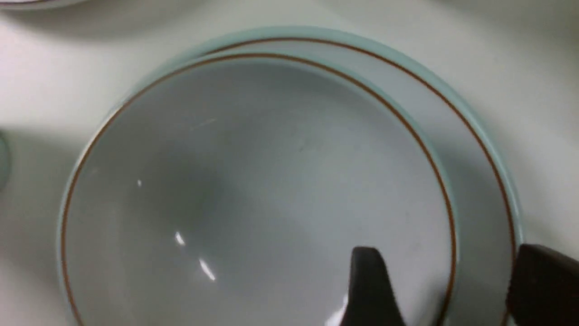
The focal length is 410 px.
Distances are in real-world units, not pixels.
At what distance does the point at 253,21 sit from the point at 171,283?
0.123 metres

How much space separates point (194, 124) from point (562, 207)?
15.6 cm

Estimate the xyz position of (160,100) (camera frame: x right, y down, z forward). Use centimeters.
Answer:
(-5.8, -2.9, 17.2)

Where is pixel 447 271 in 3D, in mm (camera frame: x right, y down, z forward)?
(58, 39, 159)

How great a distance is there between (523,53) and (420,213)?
81mm

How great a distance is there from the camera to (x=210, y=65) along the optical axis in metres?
0.166

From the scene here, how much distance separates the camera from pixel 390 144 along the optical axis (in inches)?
6.43

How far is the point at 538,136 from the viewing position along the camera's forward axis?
0.170 meters

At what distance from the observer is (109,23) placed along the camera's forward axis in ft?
0.658

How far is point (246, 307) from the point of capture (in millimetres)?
175

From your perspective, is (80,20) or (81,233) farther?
(80,20)

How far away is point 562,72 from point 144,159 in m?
0.181

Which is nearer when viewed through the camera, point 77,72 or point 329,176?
point 329,176

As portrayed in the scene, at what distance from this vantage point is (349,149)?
0.560 ft

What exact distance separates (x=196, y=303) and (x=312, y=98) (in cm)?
10.0

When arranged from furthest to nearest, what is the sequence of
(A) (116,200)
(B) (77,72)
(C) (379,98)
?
1. (B) (77,72)
2. (A) (116,200)
3. (C) (379,98)

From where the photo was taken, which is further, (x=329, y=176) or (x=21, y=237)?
(x=21, y=237)

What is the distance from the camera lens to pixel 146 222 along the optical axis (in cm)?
18.0

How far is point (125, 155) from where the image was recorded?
0.583ft

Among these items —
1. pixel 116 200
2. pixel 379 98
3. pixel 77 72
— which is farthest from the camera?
pixel 77 72

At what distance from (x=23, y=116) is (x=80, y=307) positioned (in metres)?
0.099

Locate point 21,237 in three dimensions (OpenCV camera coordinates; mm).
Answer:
(-132, 32, 196)

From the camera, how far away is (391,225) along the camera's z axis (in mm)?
167
